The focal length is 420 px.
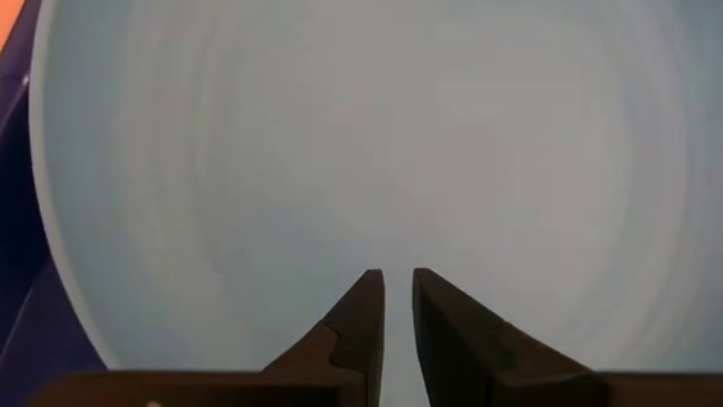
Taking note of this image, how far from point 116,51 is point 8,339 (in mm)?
93

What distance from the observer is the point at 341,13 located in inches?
5.97

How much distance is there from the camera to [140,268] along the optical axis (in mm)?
120

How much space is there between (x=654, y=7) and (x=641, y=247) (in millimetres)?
114

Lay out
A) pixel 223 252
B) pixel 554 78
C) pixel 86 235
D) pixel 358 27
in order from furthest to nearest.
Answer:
pixel 554 78
pixel 358 27
pixel 223 252
pixel 86 235

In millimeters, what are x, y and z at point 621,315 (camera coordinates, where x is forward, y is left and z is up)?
(173, -109, -47)

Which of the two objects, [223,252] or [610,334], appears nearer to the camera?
[223,252]

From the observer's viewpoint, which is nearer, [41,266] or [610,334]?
[41,266]

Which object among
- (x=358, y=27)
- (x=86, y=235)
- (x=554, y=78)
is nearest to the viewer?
(x=86, y=235)

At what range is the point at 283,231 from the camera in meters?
0.139

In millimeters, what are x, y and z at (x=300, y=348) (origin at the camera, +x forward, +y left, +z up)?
(63, 9, -23)

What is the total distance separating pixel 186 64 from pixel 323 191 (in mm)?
60

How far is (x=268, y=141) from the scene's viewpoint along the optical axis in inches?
5.50

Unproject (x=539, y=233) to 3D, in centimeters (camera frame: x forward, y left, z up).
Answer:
(17.0, -7.3, -1.2)

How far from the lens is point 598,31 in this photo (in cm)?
18.7

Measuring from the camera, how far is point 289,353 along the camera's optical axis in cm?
6.2

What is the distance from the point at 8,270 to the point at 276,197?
0.080 m

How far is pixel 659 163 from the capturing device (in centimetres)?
18.9

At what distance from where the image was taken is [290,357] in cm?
6.0

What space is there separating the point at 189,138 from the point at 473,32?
0.388 ft

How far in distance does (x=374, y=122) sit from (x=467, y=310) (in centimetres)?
9.0

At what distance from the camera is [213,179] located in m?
0.133
